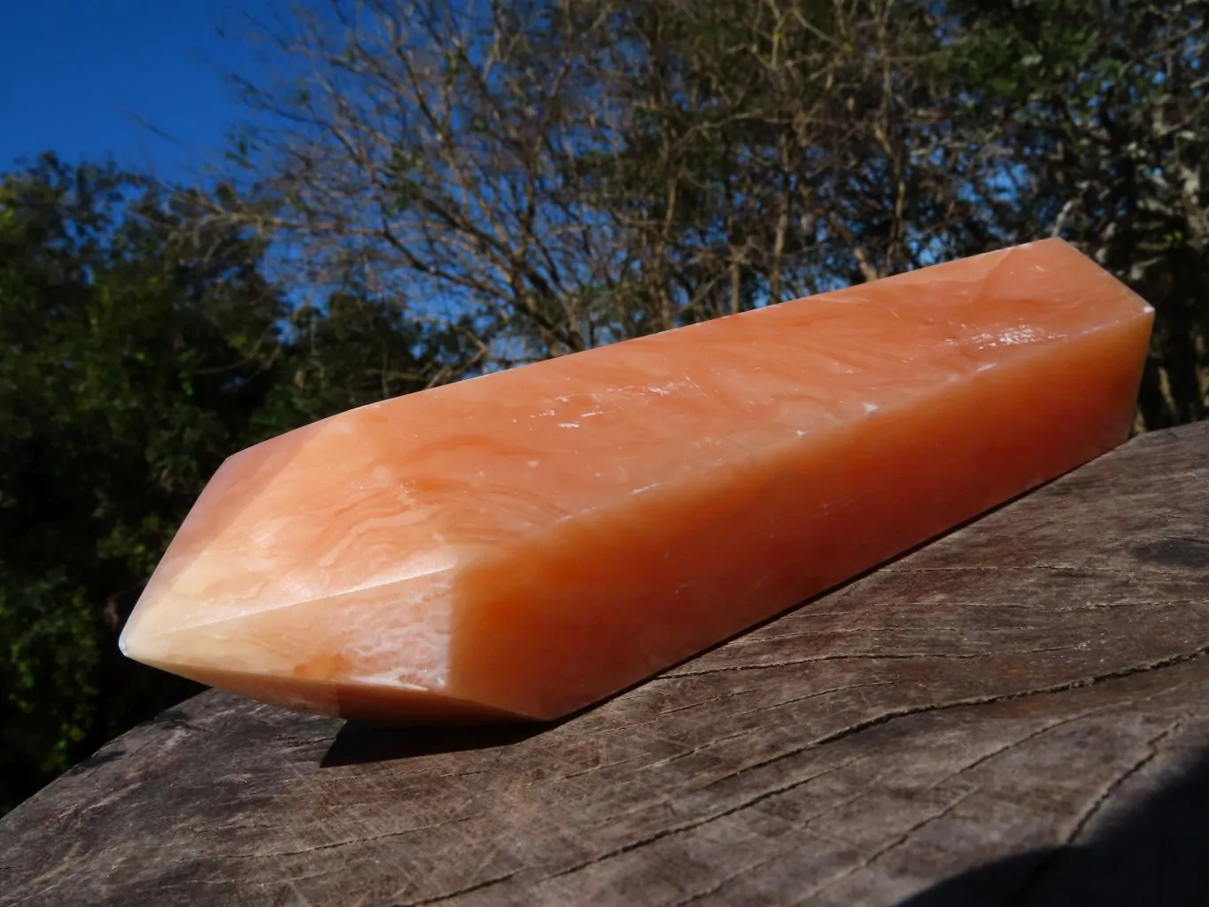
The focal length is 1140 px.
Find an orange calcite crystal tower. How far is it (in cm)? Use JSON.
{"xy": [638, 493], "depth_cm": 14.9}
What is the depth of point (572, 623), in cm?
14.6
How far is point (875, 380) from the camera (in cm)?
17.5
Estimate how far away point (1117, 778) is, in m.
0.102
